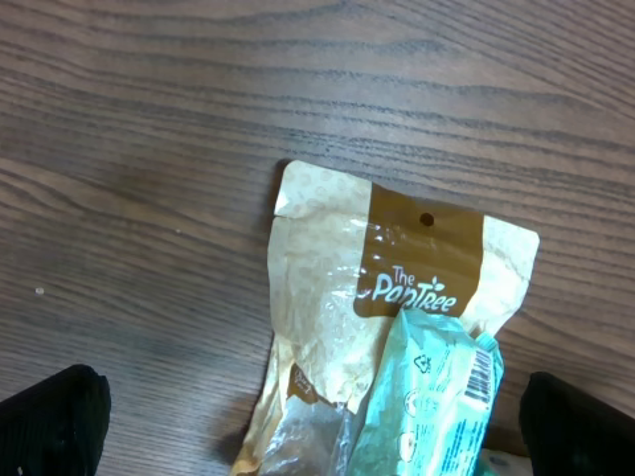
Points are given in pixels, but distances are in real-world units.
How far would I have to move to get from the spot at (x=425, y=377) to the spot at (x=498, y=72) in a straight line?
about 0.160 m
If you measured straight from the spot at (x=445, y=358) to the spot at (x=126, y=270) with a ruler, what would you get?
about 0.164 m
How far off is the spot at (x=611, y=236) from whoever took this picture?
about 0.256 m
